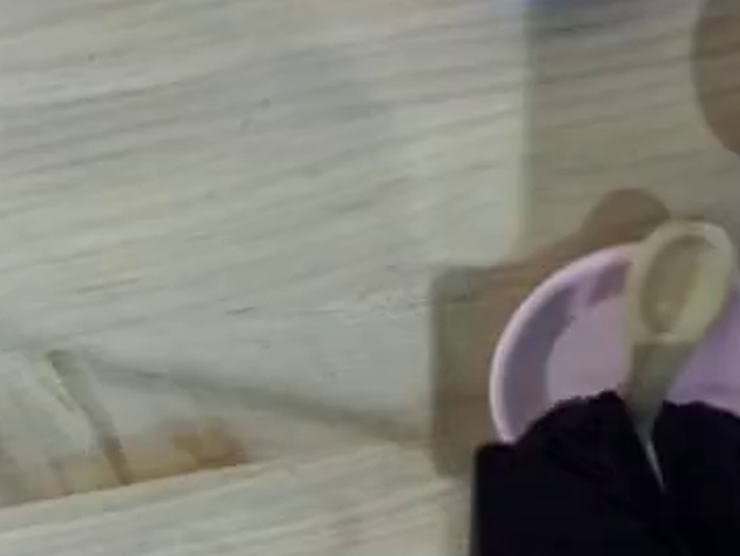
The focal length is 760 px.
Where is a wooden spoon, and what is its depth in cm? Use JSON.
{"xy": [682, 272], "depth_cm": 19.8}
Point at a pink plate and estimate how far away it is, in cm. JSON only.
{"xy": [561, 360], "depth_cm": 21.0}
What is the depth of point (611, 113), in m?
0.187
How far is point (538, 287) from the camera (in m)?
0.206
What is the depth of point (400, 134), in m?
0.185
